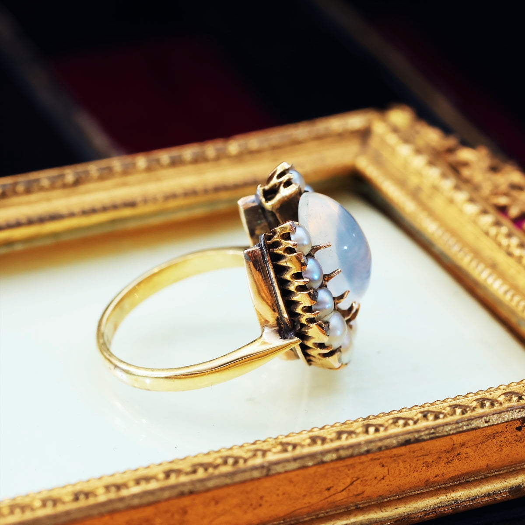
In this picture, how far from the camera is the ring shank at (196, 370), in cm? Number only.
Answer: 8.8
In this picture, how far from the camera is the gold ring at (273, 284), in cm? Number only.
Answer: 8.6
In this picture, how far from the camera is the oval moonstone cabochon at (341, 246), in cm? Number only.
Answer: 9.0
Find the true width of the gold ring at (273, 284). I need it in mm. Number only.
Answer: 17
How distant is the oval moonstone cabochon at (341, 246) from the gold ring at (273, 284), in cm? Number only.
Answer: 0.9
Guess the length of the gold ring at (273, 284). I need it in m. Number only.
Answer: 0.027
